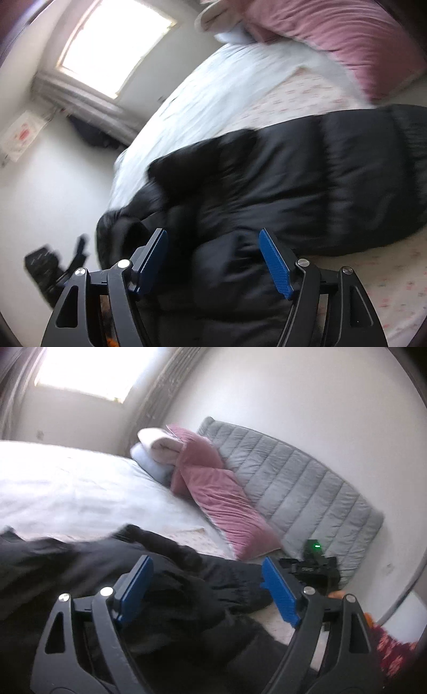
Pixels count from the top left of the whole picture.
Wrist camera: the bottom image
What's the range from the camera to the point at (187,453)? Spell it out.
One thousand three millimetres
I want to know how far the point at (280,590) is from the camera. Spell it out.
Eighty-six millimetres
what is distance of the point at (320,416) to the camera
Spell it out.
Eight hundred thirty-three millimetres
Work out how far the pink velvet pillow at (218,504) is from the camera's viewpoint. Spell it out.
Eight hundred ninety-four millimetres
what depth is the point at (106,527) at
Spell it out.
Four hundred ninety-seven millimetres
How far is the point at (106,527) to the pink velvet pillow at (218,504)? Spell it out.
Five hundred eighty-two millimetres
